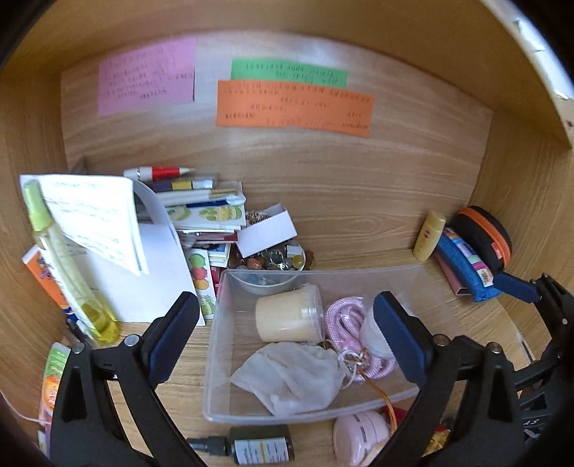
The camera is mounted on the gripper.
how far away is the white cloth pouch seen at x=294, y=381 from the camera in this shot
about 15.2 centimetres

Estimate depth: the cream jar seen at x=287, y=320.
about 20.9 centimetres

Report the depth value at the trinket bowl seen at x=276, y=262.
about 27.7 centimetres

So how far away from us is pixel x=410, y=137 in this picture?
about 29.2 centimetres

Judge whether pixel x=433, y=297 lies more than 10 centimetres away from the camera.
yes

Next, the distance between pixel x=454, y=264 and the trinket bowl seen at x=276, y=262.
about 32.7 centimetres

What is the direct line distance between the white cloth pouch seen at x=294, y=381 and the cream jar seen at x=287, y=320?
about 6.7 centimetres

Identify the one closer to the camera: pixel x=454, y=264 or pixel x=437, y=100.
pixel x=437, y=100

